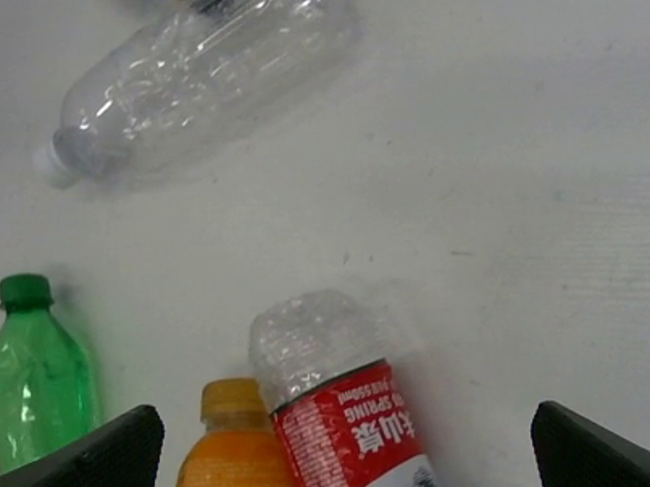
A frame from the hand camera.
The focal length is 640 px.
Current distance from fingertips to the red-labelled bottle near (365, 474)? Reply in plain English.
Around 0.125 m, I'd say.
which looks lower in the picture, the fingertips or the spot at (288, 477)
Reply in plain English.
In the picture, the spot at (288, 477) appears lower than the fingertips.
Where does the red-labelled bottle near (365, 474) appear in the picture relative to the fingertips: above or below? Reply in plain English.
The red-labelled bottle near (365, 474) appears below the fingertips in the picture.
